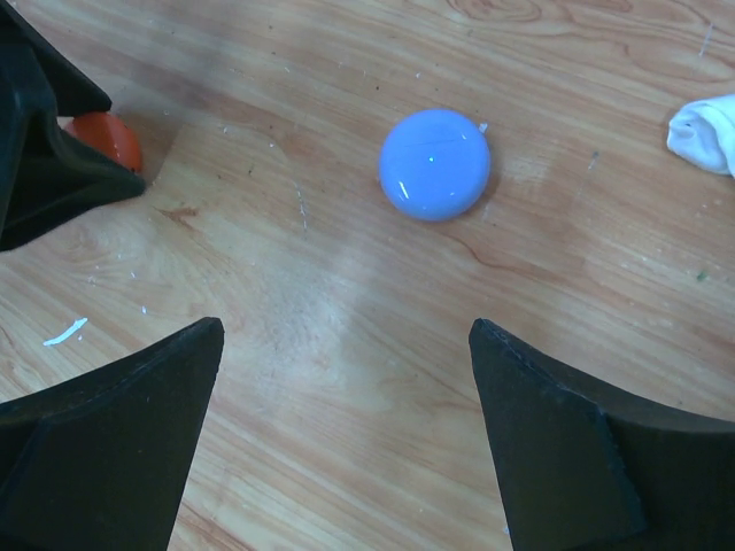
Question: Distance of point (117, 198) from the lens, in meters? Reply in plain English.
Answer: Measured from the camera, point (117, 198) is 0.234 metres away.

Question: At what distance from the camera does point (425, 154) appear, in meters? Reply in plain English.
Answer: The range from the camera to point (425, 154) is 0.191 metres.

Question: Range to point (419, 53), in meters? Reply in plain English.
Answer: In camera coordinates, point (419, 53) has a depth of 0.216 metres.

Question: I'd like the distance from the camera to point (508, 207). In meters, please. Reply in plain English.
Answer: The depth of point (508, 207) is 0.203 metres.

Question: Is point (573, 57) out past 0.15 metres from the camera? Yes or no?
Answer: Yes

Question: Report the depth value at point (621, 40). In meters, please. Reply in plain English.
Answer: The distance from the camera to point (621, 40) is 0.195 metres.

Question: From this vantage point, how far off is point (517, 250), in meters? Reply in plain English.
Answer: Judging by eye, point (517, 250) is 0.201 metres from the camera.

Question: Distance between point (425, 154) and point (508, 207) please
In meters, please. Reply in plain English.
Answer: The Euclidean distance from point (425, 154) to point (508, 207) measures 0.046 metres.

